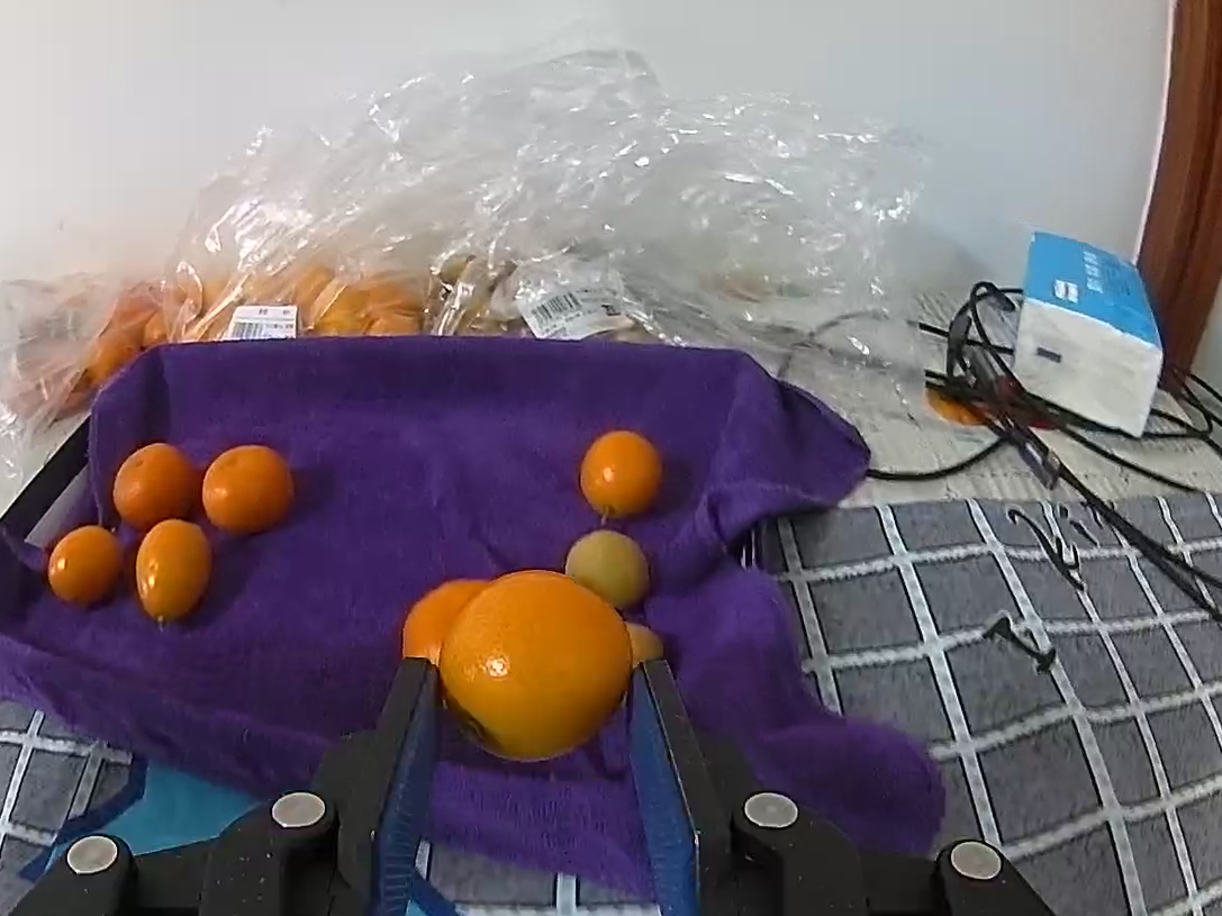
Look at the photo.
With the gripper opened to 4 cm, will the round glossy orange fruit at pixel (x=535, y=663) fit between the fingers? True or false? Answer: true
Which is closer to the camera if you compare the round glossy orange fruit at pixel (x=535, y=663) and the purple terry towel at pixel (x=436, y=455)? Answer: round glossy orange fruit
